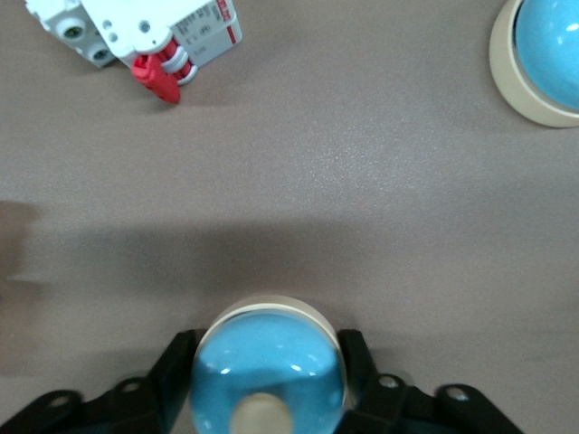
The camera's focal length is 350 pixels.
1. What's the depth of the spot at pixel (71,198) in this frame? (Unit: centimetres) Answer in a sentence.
The spot at pixel (71,198) has a depth from the camera of 15.0cm.
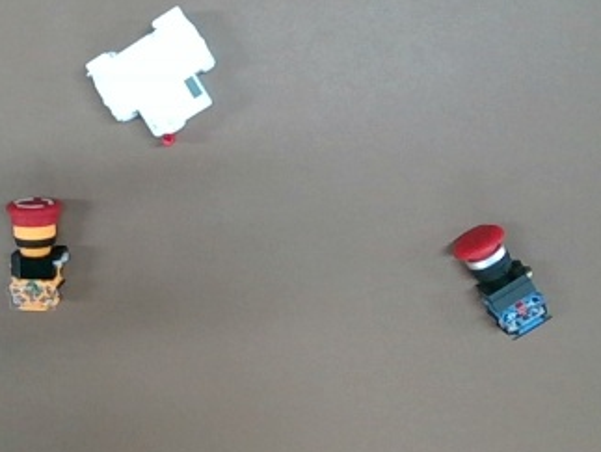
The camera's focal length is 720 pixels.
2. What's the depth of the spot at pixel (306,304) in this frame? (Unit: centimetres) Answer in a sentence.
The spot at pixel (306,304) has a depth from the camera of 54.1cm.
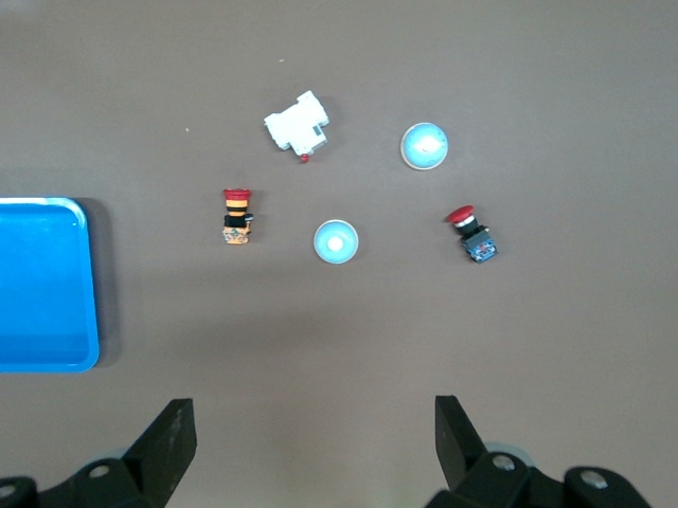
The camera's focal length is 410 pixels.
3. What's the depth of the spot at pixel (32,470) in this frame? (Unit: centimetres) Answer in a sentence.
The spot at pixel (32,470) has a depth from the camera of 67.7cm.
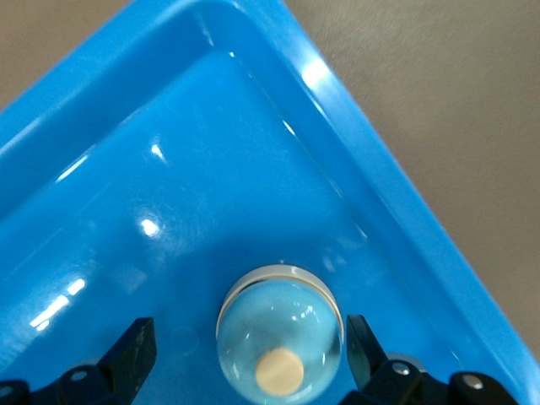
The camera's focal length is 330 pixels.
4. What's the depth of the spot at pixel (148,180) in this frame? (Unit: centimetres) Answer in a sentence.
The spot at pixel (148,180) has a depth from the camera of 16.8cm.
